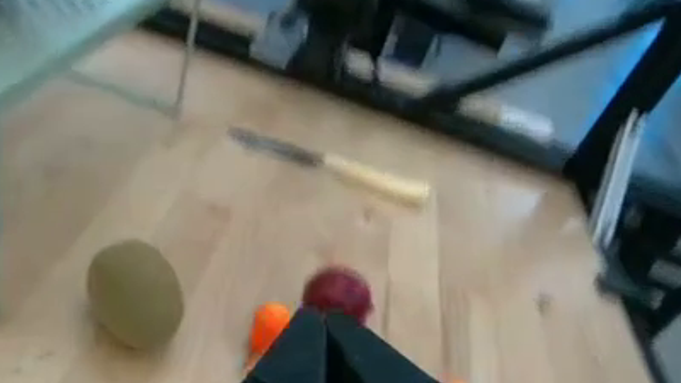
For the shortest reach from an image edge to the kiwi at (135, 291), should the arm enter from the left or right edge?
left
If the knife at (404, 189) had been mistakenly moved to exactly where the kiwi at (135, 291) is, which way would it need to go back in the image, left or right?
right
